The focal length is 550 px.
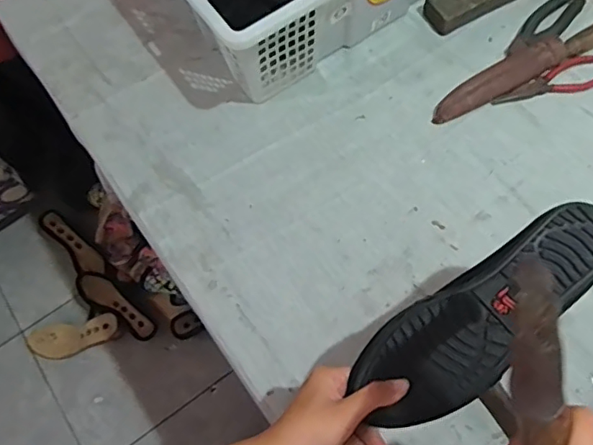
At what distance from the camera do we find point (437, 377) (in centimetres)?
42.7

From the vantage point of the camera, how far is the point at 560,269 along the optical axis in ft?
1.382

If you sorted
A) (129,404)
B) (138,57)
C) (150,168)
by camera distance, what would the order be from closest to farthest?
(150,168) < (138,57) < (129,404)

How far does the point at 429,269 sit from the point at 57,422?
3.629 feet

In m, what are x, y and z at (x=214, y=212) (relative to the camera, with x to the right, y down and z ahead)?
(-0.101, -0.012, 0.669)

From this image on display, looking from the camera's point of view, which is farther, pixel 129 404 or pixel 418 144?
pixel 129 404

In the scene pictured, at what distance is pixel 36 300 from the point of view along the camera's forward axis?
143.2 cm

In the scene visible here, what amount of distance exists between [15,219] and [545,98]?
1348 mm

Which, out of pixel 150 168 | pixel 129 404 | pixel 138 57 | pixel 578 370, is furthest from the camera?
pixel 129 404

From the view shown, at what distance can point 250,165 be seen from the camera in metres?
0.697

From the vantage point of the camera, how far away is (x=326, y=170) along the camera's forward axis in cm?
69.1

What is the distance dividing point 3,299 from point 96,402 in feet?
1.281

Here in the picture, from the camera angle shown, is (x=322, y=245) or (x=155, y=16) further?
(x=155, y=16)

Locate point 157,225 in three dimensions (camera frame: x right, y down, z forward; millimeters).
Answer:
(-169, 3, 663)

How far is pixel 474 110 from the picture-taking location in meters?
0.717

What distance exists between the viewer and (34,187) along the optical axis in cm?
137.8

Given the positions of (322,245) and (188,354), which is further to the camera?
(188,354)

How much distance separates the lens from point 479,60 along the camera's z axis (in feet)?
2.441

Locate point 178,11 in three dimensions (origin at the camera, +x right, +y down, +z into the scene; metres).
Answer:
(-0.169, -0.303, 0.784)

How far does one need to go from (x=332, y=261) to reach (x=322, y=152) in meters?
0.149

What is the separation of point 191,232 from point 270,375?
193 millimetres

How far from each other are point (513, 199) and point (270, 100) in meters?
0.337

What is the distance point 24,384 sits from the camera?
1339 mm
